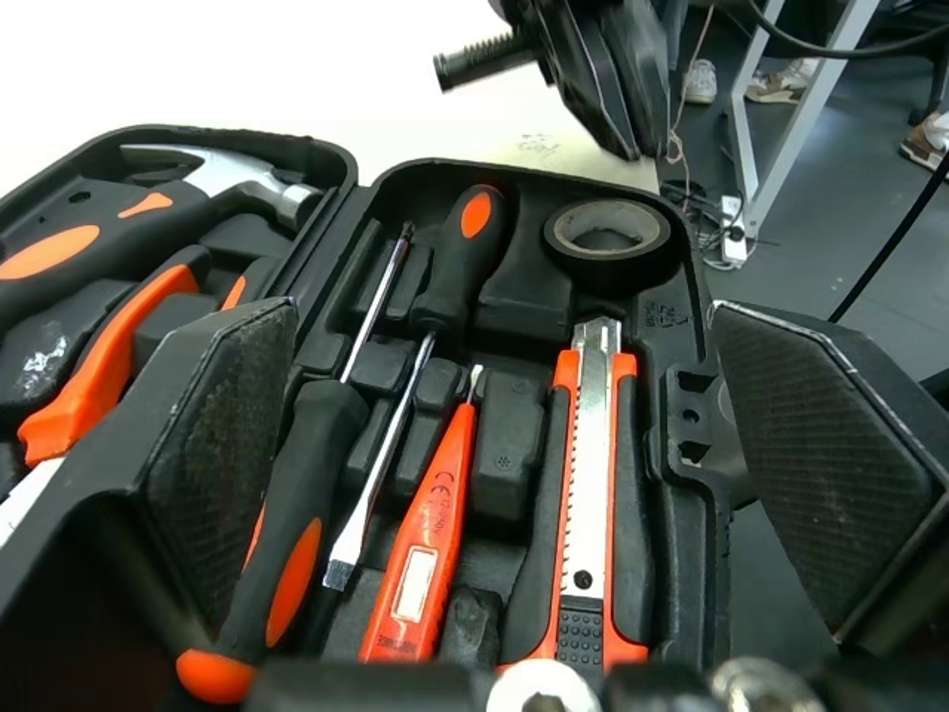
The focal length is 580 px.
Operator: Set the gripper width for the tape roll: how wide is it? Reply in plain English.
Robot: Something like 4.5 centimetres.
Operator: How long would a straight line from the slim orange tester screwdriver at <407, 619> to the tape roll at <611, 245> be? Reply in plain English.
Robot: About 16.1 centimetres.
